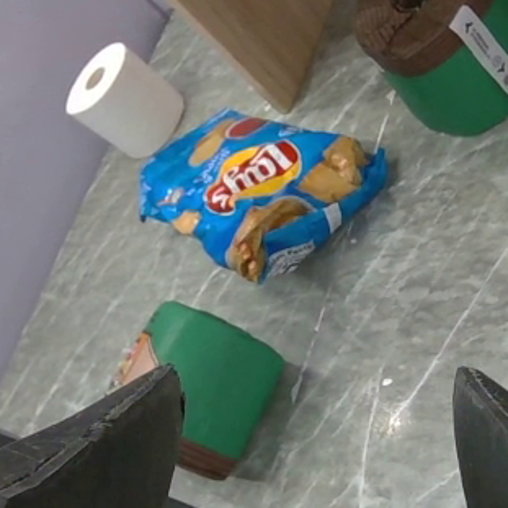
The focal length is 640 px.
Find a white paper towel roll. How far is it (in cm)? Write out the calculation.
Position in the image: (120, 95)
Edge pixels: (102, 134), (153, 70)
Apparent size = √((153 − 102)² + (134 − 70)²) = 82 px
Physical size ≈ 10.4 cm
Distance = focal length × physical size / apparent size = 640 × 10.4 / 82 = 81.2 cm
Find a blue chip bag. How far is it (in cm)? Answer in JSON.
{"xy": [262, 188], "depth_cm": 57.5}
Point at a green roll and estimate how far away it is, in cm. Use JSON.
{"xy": [458, 49], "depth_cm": 46.7}
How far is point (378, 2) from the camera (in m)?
0.507
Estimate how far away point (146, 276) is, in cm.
73.9
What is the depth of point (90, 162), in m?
0.954
